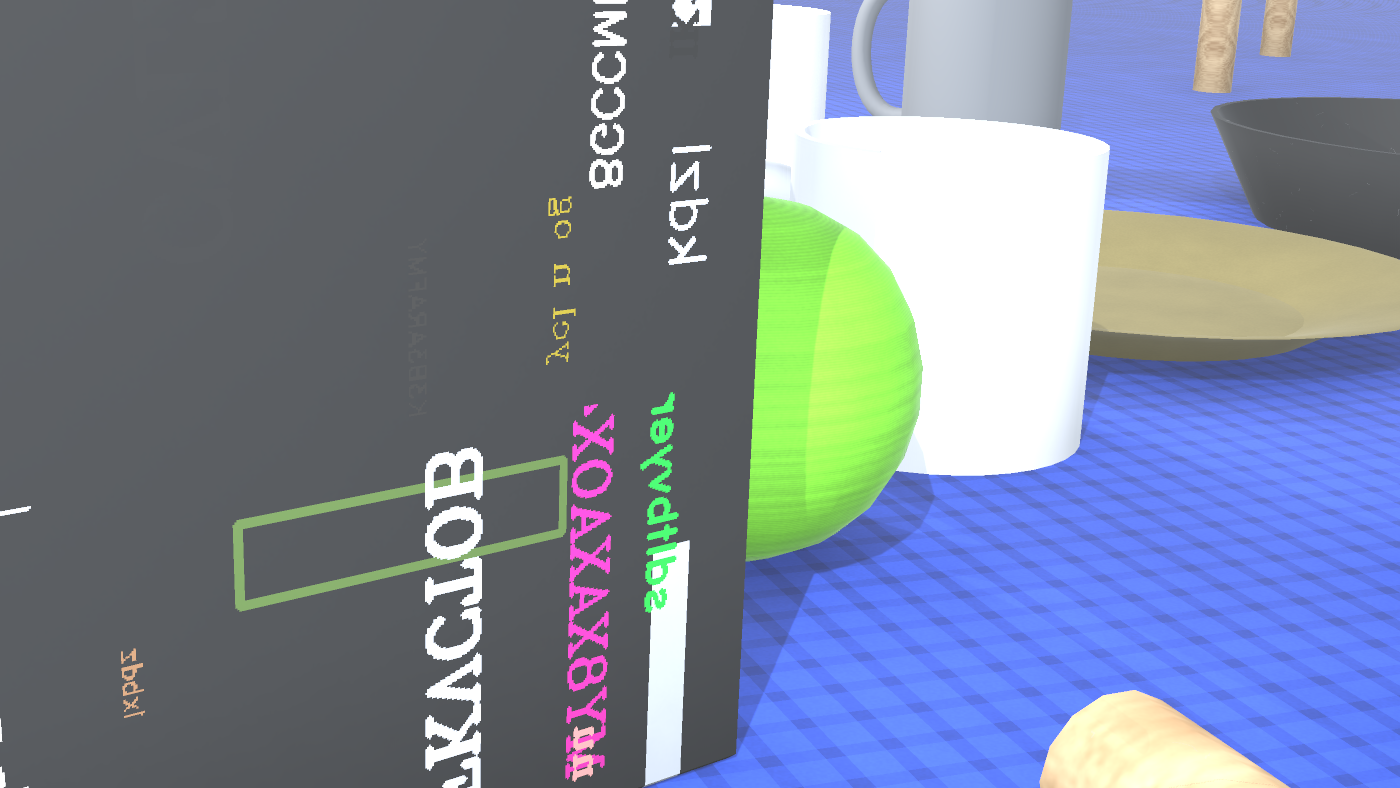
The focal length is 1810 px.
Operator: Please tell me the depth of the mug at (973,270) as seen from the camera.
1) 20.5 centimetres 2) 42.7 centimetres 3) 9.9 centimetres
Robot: 2
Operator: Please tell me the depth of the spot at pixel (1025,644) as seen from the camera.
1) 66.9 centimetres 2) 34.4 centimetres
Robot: 2
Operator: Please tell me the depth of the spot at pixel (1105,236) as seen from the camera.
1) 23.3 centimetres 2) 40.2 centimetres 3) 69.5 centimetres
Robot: 3
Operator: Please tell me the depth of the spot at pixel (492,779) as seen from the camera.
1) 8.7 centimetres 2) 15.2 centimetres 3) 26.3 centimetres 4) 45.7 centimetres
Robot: 3
